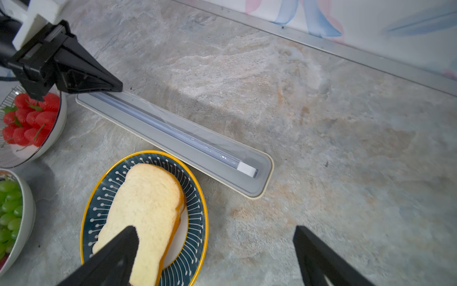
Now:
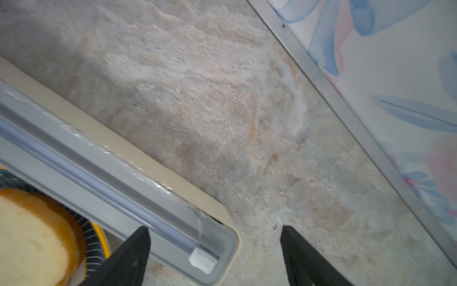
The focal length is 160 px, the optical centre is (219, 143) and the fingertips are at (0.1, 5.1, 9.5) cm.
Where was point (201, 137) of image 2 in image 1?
[242, 114]
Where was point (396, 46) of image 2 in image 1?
out of view
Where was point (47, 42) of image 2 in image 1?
[152, 95]
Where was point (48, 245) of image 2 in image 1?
[169, 184]
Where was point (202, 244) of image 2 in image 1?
[245, 162]
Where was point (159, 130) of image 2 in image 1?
[215, 119]
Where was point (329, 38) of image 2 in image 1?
[318, 14]
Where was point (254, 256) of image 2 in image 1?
[315, 193]
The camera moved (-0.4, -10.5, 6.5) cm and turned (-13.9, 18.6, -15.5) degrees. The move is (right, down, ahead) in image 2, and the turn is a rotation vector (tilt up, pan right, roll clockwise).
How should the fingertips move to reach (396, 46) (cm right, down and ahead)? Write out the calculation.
Same point in image 1: out of view, so can't triangulate
Depth ≈ 17.0 cm
Right of the camera ≈ 18.9 cm
Down from the camera ≈ -9.5 cm
From the fingertips = (right, down, depth) - fingertips = (18.9, -9.5, 17.0) - (0.1, 5.1, 9.5) = (18.8, -14.6, 7.5) cm
Between the fingers? no
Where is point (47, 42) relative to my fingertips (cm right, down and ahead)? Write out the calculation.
Same point in image 1: (152, 95)
Lens distortion: small
Without the rotation = (152, 95) rotated by (13.9, -18.6, 15.5) degrees = (92, -2)
Shift in x = 92 - 47 = 45 px
Pixels from centre = 92 - 219 = -127 px
Depth = (focal length · move right - pixels from centre · move ahead) / shift = (160 · (-0.4) - (-127) · 6.5) / 45 = (-64 - (-825.5)) / 45 = 761.5 / 45 = 16.9 cm
Right of the camera ≈ -18.1 cm
Down from the camera ≈ -10.0 cm
From the fingertips = (right, down, depth) - fingertips = (-18.1, -10.0, 16.9) - (0.1, 5.1, 9.5) = (-18.2, -15.1, 7.4) cm
Between the fingers? no
